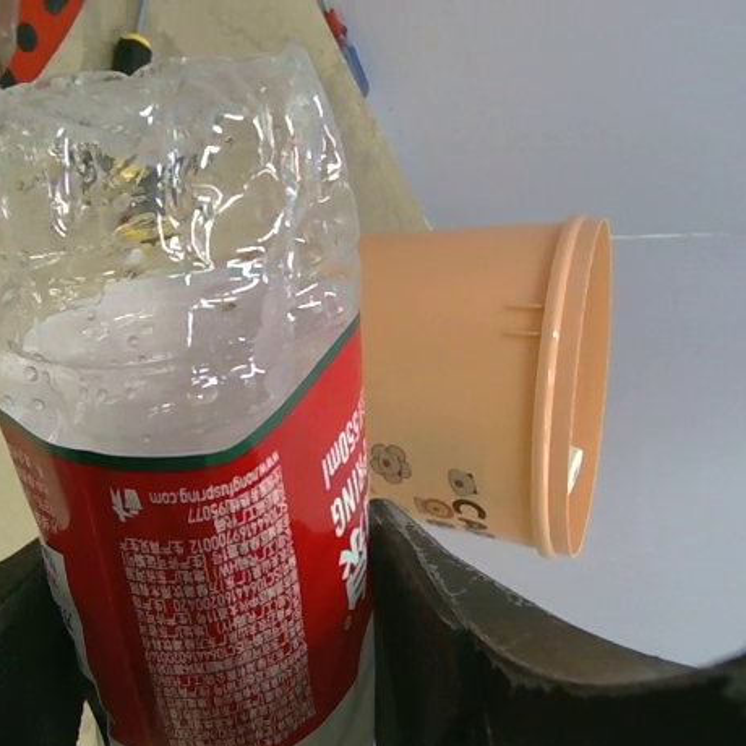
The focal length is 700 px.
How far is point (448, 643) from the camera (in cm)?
7.9
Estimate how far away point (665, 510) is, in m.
0.756
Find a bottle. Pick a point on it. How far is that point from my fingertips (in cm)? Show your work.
Where the fingertips would meet: pixel (242, 510), depth ≈ 14.8 cm
Bottle: pixel (151, 201), depth ≈ 8.4 cm
Forward = object depth - fingertip depth = 8.4 - 14.8 = -6.4 cm
Right of the fingertips ≈ -0.8 cm
Down from the fingertips ≈ -4.8 cm
Straight-line distance = sqrt(forward^2 + right^2 + down^2) = sqrt((-6.4)^2 + (-0.8)^2 + (-4.8)^2) = 8.0 cm
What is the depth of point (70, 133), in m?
0.085
